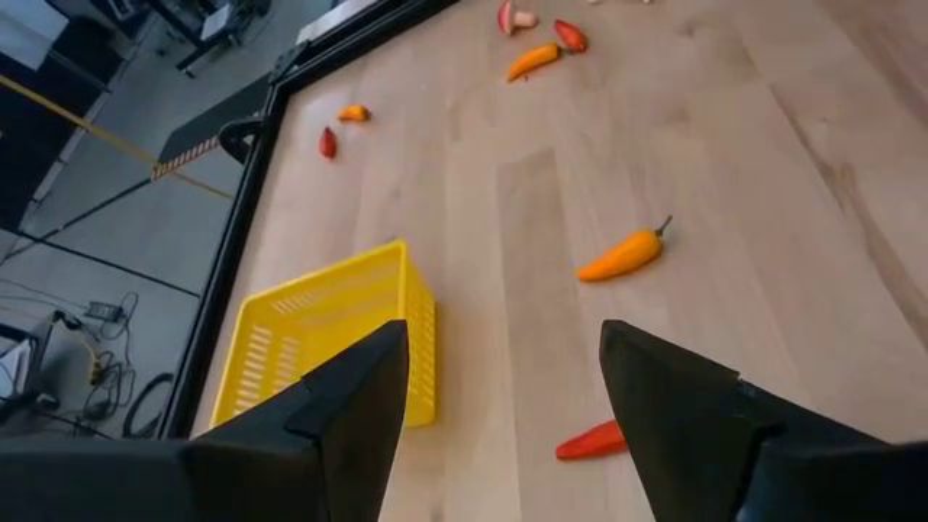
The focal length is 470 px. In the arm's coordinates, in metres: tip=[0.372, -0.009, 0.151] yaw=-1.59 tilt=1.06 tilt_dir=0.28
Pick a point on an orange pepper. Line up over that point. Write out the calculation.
Orange pepper: pixel (624, 254)
Spot straight below the gripper: (646, 479)
Gap right in the image ~ 0.016 m (measured parallel to the ground, though from here the point appears left of the landing spot)
Gap up in the image ~ 0.116 m
Image right, in the arm's axes = (cos(yaw), sin(yaw)) = (cos(-1.59), sin(-1.59)) = (-0.019, -1.000)
Image up, in the arm's axes = (-sin(yaw), cos(yaw)) = (1.000, -0.019)
Move = gap right * image right + gap up * image up = 0.016 * (-0.019, -1.000) + 0.116 * (1.000, -0.019) = (0.116, -0.018) m
New position = tip + move = (0.372, -0.009) + (0.116, -0.018) = (0.488, -0.027) m
Distance to move = sqrt(0.116**2 + (-0.018)**2) = 0.117 m
Lined up before moving (within 0.02 m)? 0.117 >= 0.02, so no
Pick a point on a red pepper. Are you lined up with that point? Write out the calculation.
Red pepper: pixel (593, 438)
Spot straight below the gripper: (646, 479)
Gap right in the image ~ -0.020 m
Gap up in the image ~ 0.020 m
Image right, in the arm's axes = (cos(yaw), sin(yaw)) = (cos(-1.59), sin(-1.59)) = (-0.019, -1.000)
Image up, in the arm's axes = (-sin(yaw), cos(yaw)) = (1.000, -0.019)
Move = gap right * image right + gap up * image up = -0.020 * (-0.019, -1.000) + 0.020 * (1.000, -0.019) = (0.020, 0.020) m
New position = tip + move = (0.372, -0.009) + (0.020, 0.020) = (0.392, 0.011) m
Distance to move = sqrt(0.020**2 + 0.020**2) = 0.028 m
Lined up (within 0.02 m)? 0.028 >= 0.02, so no
